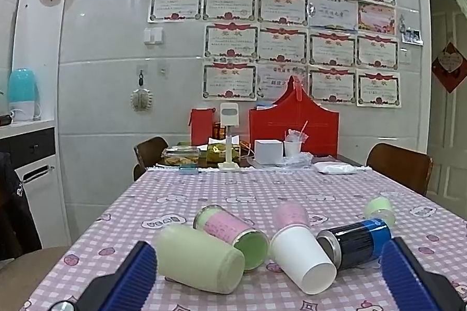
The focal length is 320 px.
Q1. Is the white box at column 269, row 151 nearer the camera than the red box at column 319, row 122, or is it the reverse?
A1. That's the white box.

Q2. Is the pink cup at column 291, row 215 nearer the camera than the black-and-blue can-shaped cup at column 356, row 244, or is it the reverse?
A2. That's the black-and-blue can-shaped cup.

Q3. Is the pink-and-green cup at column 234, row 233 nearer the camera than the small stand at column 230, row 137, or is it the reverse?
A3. That's the pink-and-green cup.

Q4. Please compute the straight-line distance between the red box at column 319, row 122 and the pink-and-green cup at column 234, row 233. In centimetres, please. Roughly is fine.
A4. Just about 109 cm.

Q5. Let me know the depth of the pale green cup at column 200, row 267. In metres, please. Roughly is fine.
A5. Depth: 0.37 m.

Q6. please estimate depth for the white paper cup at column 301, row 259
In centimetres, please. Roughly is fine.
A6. 40 cm from the camera.

